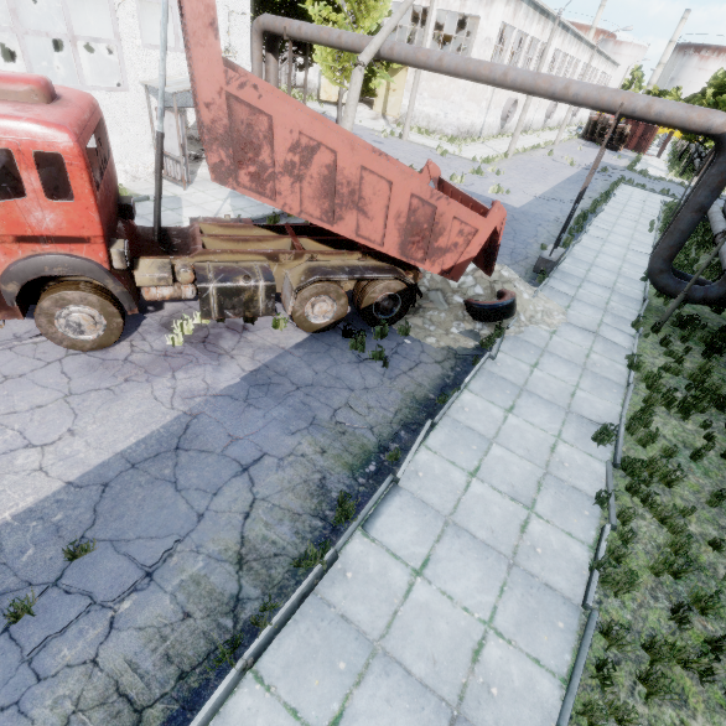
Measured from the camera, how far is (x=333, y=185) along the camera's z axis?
6805 mm

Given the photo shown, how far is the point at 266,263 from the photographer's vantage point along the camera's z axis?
800cm

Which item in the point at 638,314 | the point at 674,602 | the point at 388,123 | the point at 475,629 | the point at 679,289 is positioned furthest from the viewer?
the point at 388,123

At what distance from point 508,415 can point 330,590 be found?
483 cm

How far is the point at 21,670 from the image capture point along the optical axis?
387 centimetres

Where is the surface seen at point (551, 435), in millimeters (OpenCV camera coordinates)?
(3679, 1416, 7670)

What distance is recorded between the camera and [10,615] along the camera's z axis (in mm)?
4005

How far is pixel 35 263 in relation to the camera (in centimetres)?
601

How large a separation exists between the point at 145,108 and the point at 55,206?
1060 centimetres

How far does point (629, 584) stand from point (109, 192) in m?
10.2

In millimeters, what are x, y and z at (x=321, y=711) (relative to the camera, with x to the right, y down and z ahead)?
(-420, 3531, 3981)

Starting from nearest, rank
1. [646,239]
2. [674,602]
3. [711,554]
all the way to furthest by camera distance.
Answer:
[674,602]
[711,554]
[646,239]

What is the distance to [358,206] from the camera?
7198 mm

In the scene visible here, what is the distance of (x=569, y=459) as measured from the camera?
7.26 metres

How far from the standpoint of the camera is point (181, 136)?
14.0 metres

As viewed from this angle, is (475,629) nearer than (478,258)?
Yes

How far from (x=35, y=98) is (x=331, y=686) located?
8510mm

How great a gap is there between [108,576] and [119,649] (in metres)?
0.81

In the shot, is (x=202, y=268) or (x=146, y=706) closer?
(x=146, y=706)

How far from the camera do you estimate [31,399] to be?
6365mm

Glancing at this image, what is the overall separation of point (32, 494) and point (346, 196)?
6.39 m

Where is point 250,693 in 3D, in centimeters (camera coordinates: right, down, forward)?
(-114, 336, 401)

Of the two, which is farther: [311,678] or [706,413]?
[706,413]
